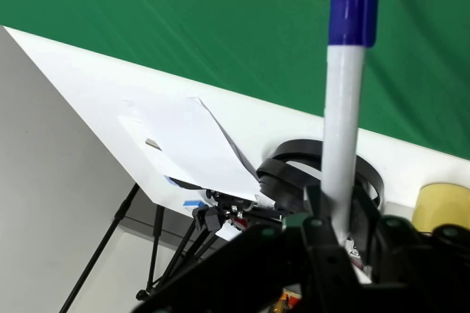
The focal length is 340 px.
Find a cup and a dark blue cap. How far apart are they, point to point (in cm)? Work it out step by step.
Cup: at (449, 204), depth ≈ 46.4 cm
Dark blue cap: at (347, 29), depth ≈ 13.0 cm
Offset across the image ≈ 23.1 cm
Depth offset = 46.4 - 13.0 = 33.4 cm
Straight-line distance = sqrt(offset across the image^2 + depth offset^2) = sqrt(23.1^2 + 33.4^2) = 40.6 cm
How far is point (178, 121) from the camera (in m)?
0.627
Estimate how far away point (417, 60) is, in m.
0.311
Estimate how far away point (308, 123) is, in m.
0.494
